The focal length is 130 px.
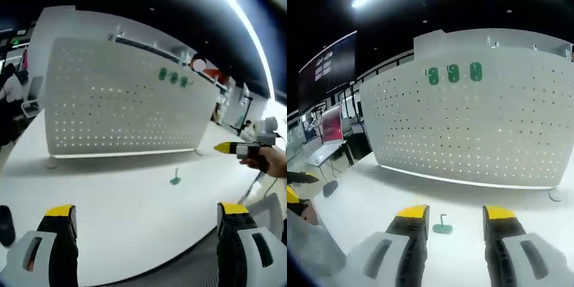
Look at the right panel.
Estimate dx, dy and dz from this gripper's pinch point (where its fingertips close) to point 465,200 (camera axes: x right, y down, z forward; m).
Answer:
(0.055, 0.096, 0.185)

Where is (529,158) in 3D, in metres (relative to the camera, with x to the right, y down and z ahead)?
(0.244, 0.038, 0.244)

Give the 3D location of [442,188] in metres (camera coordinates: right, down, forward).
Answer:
(0.033, 0.138, 0.370)

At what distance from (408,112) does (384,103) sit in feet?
0.35

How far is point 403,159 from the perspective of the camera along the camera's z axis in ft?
1.48

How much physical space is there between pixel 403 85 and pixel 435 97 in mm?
108

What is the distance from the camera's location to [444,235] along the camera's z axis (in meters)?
0.22

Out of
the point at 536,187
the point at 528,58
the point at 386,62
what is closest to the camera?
the point at 528,58

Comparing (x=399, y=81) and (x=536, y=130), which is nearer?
(x=536, y=130)

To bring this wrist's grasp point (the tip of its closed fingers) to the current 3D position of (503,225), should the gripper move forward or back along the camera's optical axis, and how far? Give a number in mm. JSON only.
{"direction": "back", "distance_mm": 56}

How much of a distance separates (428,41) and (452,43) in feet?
1.88

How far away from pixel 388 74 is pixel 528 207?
549 millimetres

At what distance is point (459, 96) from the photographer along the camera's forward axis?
0.27m

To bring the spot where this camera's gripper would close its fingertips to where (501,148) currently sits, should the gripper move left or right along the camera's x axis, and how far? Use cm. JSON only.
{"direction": "right", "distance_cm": 13.6}

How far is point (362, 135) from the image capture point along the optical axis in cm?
246.6

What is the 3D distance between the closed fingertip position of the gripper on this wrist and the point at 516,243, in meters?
0.08

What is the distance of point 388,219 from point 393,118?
0.30 metres

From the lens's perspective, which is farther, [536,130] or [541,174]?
[541,174]

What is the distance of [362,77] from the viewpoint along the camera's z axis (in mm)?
4357

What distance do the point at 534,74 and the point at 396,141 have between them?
0.44m

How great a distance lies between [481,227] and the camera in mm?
218

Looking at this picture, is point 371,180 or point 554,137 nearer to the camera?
point 554,137

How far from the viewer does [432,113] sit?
32.2cm

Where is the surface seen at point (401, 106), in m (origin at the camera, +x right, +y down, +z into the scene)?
(-0.089, -0.108, 0.359)

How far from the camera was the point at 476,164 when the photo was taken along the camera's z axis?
0.32m

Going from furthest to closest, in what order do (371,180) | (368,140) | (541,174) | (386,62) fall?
(386,62) → (368,140) → (371,180) → (541,174)

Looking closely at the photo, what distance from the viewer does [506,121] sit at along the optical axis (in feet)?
0.79
